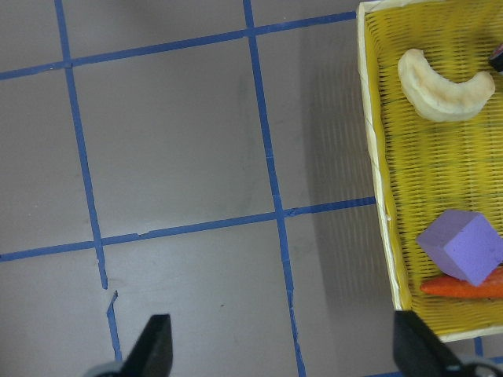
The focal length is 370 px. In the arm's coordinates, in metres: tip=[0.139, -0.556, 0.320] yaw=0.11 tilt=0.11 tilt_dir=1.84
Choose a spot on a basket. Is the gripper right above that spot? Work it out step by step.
Basket: at (432, 166)
Spot straight below the gripper: (269, 235)
Offset right in the picture ~ 0.210 m
Offset up in the picture ~ 0.085 m
Picture right, in the arm's axes = (cos(yaw), sin(yaw)) = (cos(0.11), sin(0.11)) = (0.994, 0.110)
Picture up, in the arm's axes = (-sin(yaw), cos(yaw)) = (-0.110, 0.994)
Move = offset right * picture right + offset up * picture up = 0.210 * (0.994, 0.110) + 0.085 * (-0.110, 0.994) = (0.199, 0.108) m
Target = tip + move = (0.139, -0.556) + (0.199, 0.108) = (0.338, -0.448) m
Distance to move = sqrt(0.199**2 + 0.108**2) = 0.226 m
Lined up (within 0.02 m)? 0.226 >= 0.02, so no
